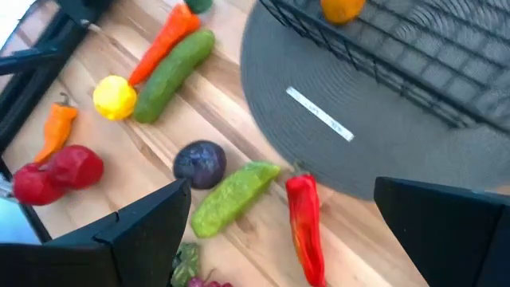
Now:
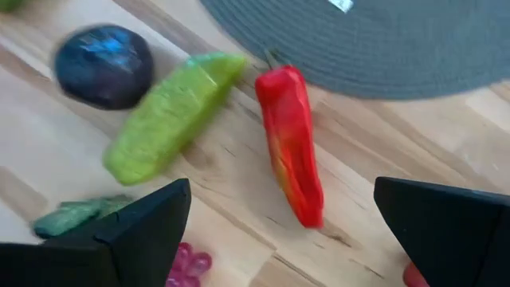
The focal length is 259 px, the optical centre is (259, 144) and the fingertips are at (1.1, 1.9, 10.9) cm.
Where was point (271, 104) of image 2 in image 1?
[293, 198]
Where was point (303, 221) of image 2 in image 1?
[310, 281]
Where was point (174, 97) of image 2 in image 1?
[235, 188]
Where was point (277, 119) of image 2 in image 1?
[296, 208]
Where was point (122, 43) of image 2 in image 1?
[210, 154]
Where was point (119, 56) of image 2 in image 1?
[208, 162]
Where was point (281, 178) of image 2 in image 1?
[297, 248]
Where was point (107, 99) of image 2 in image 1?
[198, 185]
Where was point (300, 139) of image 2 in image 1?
[309, 224]
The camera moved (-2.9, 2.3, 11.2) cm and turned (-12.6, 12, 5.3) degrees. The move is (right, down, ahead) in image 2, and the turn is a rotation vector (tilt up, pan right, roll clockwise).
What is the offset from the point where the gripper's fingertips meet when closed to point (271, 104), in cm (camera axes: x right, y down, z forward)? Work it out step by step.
In image 1: (293, 198)
Lens distortion: small
Without the rotation = (293, 198) rotated by (12.6, -12, -5.3) degrees = (240, 139)
Shift in y = 139 − 104 = 35 px
Pixels from centre = 139 − 144 = -5 px
Depth = (focal length × move down − pixels from centre × move ahead) ÷ shift = (259 × 2.3 − (-5) × 11.2) ÷ 35 = (595.7 − (-56)) ÷ 35 = 651.7 ÷ 35 = 18.6 cm
Right of the camera = (x − centre x) × depth ÷ focal length = (271 − 259) × 18.6 ÷ 259 = 0.9 cm
Down from the camera = (y − centre y) × depth ÷ focal length = (104 − 144) × 18.6 ÷ 259 = -2.9 cm
From the fingertips = (right, down, depth) − fingertips = (0.9, -2.9, 18.6) − (1.1, 1.9, 10.9) = (-0.2, -4.8, 7.7) cm
Is that point where the fingertips would close? no
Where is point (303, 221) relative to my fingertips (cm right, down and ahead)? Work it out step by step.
In image 1: (310, 281)
Lens distortion: small
Without the rotation = (310, 281) rotated by (12.6, -12, -5.3) degrees = (262, 210)
Shift in x = 262 − 303 = -41 px
Pixels from centre = 262 − 259 = 3 px
Depth = (focal length × move right − pixels from centre × move ahead) ÷ shift = (259 × (-2.9) − 3 × 11.2) ÷ (-41) = (-751.1 − 33.6) ÷ (-41) = -784.7 ÷ (-41) = 19.1 cm
Right of the camera = (x − centre x) × depth ÷ focal length = (303 − 259) × 19.1 ÷ 259 = 3.2 cm
Down from the camera = (y − centre y) × depth ÷ focal length = (221 − 144) × 19.1 ÷ 259 = 5.7 cm
From the fingertips = (right, down, depth) − fingertips = (3.2, 5.7, 19.1) − (1.1, 1.9, 10.9) = (2.1, 3.8, 8.2) cm
Is that point where the fingertips would close? no
